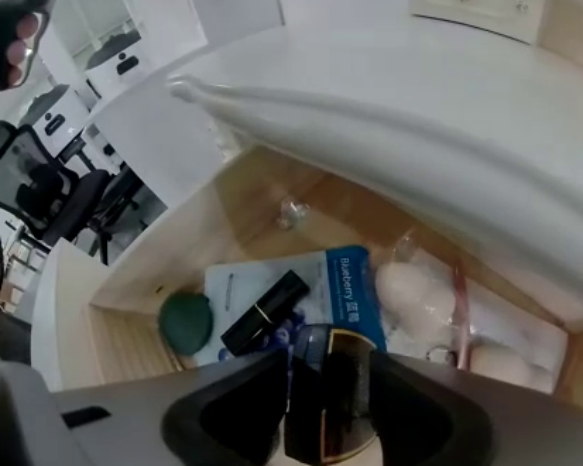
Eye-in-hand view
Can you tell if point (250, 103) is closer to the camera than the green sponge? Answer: yes
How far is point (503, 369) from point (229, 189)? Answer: roughly 0.236 m
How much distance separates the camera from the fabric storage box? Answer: The camera can't see the fabric storage box from here.
